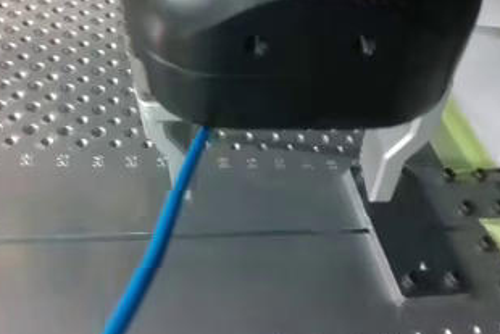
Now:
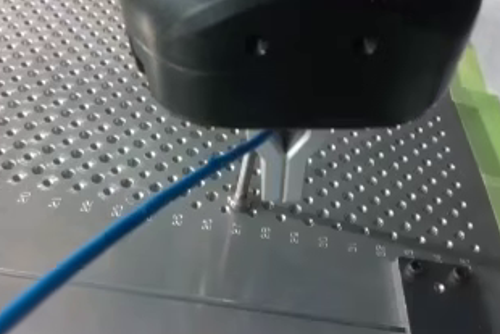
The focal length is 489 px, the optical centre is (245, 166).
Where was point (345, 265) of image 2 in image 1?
[304, 182]
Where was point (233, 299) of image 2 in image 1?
[207, 229]
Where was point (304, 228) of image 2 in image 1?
[258, 153]
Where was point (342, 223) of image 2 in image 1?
[293, 144]
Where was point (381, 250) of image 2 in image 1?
[333, 164]
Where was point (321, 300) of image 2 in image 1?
[290, 217]
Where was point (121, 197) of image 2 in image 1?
[64, 146]
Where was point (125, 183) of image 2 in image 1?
[63, 131]
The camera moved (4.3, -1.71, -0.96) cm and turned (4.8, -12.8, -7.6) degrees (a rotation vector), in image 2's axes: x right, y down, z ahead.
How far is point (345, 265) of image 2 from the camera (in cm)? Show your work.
In image 1: (304, 182)
Lens distortion: small
Corrected for the turn = (304, 182) rotated by (-4.8, 12.8, 7.6) degrees = (415, 241)
Shift in x = 415 − 345 = 70 px
Pixels from centre = 415 − 245 = 170 px
Depth = (focal length × move right − pixels from centre × move ahead) / shift = (489 × 4.3 − 170 × (-0.96)) / 70 = (2102.7 − (-163.2)) / 70 = 2265.9 / 70 = 32.4 cm
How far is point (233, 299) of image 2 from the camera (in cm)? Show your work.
In image 1: (207, 229)
Lens distortion: small
Corrected for the turn = (207, 229) rotated by (-4.8, 12.8, 7.6) degrees = (306, 273)
Shift in x = 306 − 233 = 73 px
Pixels from centre = 306 − 245 = 61 px
Depth = (focal length × move right − pixels from centre × move ahead) / shift = (489 × 4.3 − 61 × (-0.96)) / 73 = (2102.7 − (-58.56)) / 73 = 2161.26 / 73 = 29.6 cm
